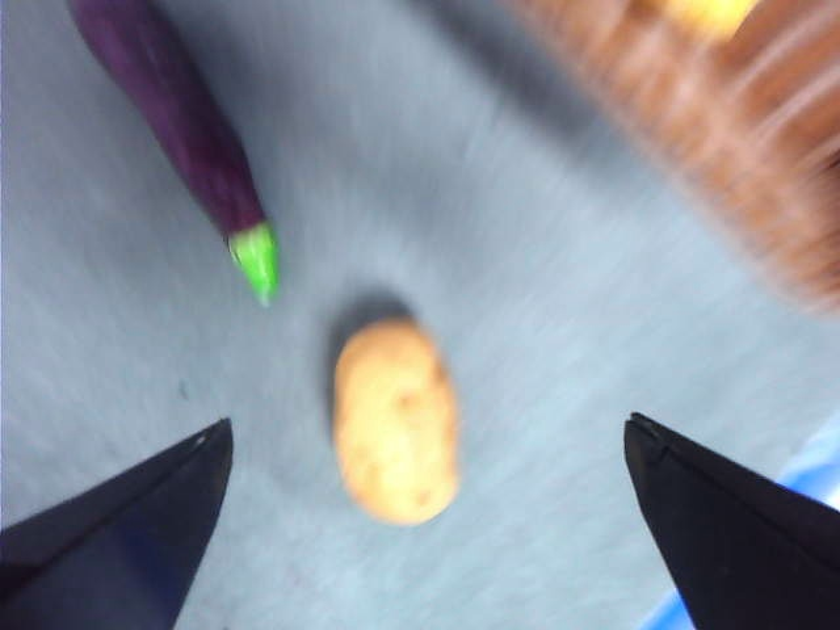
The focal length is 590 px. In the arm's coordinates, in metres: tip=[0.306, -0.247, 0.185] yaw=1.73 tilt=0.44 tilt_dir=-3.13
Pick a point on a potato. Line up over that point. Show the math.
Potato: at (395, 427)
Going straight down, the gripper lands at: (411, 400)
Offset right in the picture ≈ -0.007 m
Offset up in the picture ≈ -0.011 m
Picture right, in the arm's axes = (cos(yaw), sin(yaw)) = (cos(1.73), sin(1.73)) = (-0.159, 0.987)
Picture up, in the arm's axes = (-sin(yaw), cos(yaw)) = (-0.987, -0.159)
Move = offset right * picture right + offset up * picture up = -0.007 * (-0.159, 0.987) + (-0.011) * (-0.987, -0.159) = (0.012, -0.005) m
New position = tip + move = (0.306, -0.247) + (0.012, -0.005) = (0.318, -0.252) m
Length of the move = sqrt(0.012^2 + (-0.005)^2) = 0.013 m
Lined up before the move (within 0.02 m)? 0.013 < 0.02, so yes
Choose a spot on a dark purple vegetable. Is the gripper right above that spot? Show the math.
Dark purple vegetable: at (129, 36)
Going straight down, the gripper lands at: (411, 400)
Offset right in the picture ≈ -0.123 m
Offset up in the picture ≈ 0.161 m
Picture right, in the arm's axes = (cos(yaw), sin(yaw)) = (cos(1.73), sin(1.73)) = (-0.159, 0.987)
Picture up, in the arm's axes = (-sin(yaw), cos(yaw)) = (-0.987, -0.159)
Move = offset right * picture right + offset up * picture up = -0.123 * (-0.159, 0.987) + 0.161 * (-0.987, -0.159) = (-0.139, -0.147) m
New position = tip + move = (0.306, -0.247) + (-0.139, -0.147) = (0.167, -0.394) m
Length of the move = sqrt((-0.139)^2 + (-0.147)^2) = 0.202 m
Lined up (within 0.02 m)? 0.202 >= 0.02, so no
